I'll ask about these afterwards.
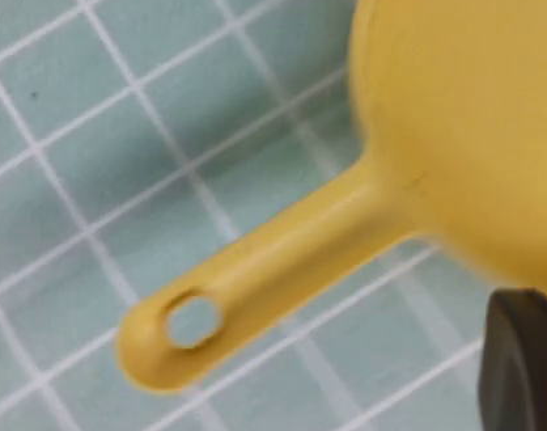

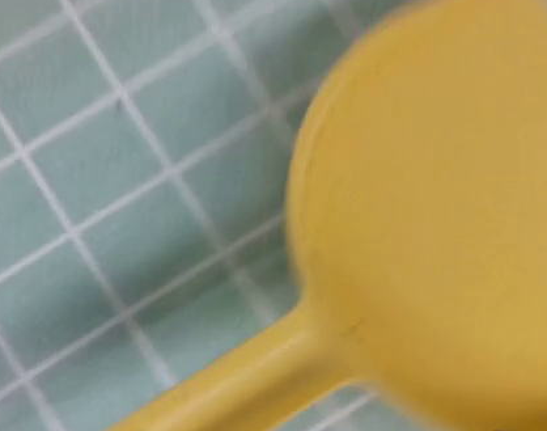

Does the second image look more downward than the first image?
No.

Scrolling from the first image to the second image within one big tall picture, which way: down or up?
Up.

